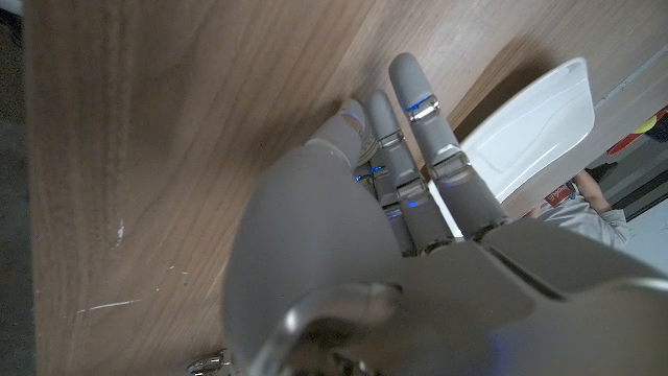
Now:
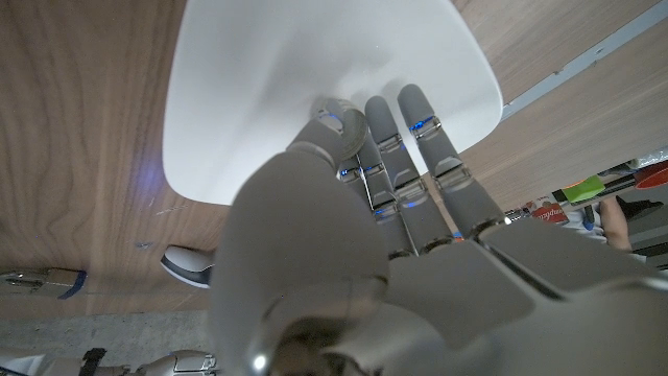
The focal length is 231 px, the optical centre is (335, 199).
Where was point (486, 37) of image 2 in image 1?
[599, 109]
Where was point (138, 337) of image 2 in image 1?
out of view
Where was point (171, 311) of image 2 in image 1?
out of view
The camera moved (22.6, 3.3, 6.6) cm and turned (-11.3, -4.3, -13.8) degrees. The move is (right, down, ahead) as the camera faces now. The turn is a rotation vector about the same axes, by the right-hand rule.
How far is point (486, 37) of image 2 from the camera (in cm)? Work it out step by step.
In image 1: (599, 109)
Lens distortion: small, but non-square pixels can throw off triangulation
Depth ≈ 14.7 cm
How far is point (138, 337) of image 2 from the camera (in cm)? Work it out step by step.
In image 1: out of view, so can't triangulate
Depth ≈ 61.5 cm
